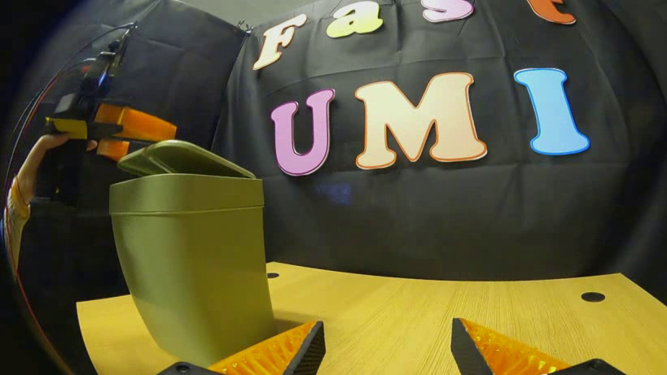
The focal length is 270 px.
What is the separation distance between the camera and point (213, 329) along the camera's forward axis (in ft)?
0.838

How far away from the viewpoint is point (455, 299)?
0.477 metres

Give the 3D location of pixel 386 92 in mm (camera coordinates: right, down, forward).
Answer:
(151, -341, 751)

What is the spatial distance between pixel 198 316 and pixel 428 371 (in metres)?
0.308

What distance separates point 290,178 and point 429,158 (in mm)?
501

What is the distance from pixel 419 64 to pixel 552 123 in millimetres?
447

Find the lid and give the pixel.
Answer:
(182, 160)

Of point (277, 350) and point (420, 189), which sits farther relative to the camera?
point (420, 189)

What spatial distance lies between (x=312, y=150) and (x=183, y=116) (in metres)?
0.632

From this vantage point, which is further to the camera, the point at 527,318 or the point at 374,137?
the point at 374,137

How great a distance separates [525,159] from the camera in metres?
0.518

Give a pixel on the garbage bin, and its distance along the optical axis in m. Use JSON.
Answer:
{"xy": [194, 265], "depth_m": 0.255}

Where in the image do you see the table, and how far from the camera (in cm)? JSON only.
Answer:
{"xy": [520, 307], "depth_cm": 36.1}

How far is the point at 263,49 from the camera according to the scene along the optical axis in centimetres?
113.6

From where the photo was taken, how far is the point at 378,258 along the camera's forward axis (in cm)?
73.8

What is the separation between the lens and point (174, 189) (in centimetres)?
24.4

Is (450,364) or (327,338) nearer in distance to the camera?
(450,364)

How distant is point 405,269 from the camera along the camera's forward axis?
27.11 inches

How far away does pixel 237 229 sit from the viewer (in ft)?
1.113

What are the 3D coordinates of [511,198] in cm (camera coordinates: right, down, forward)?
(44.0, 2.5, 53.4)
